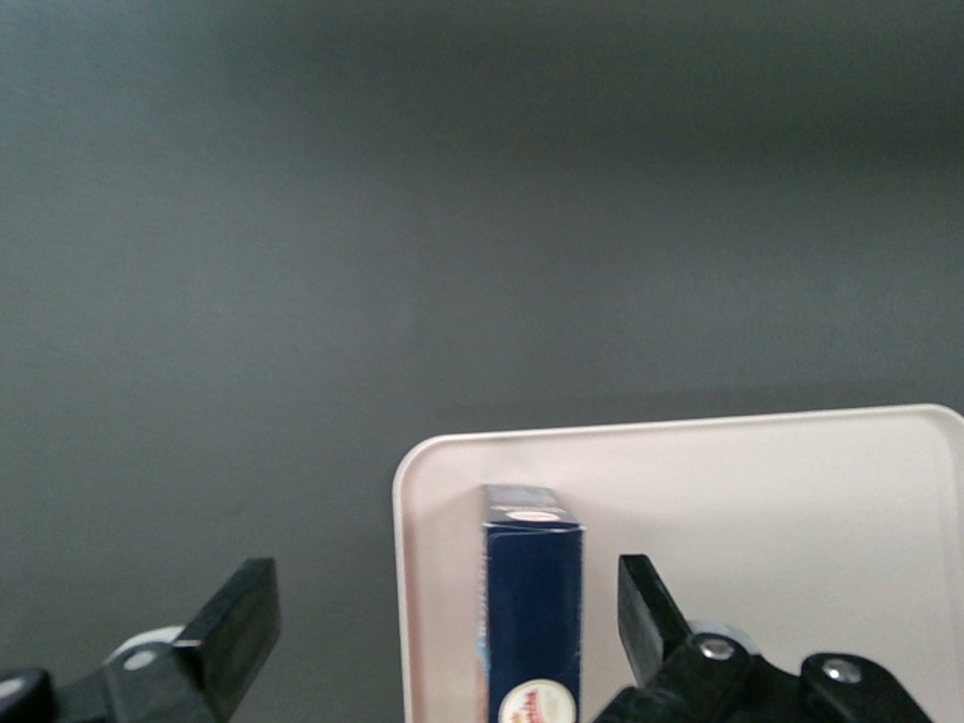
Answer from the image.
In the gripper's camera frame, the direction toward the cookie box at <530, 609> is down.
Measured from the camera, the cookie box at <530, 609> is 9.3 inches away.
To center on the cookie box at <530, 609>, the arm must translate right.
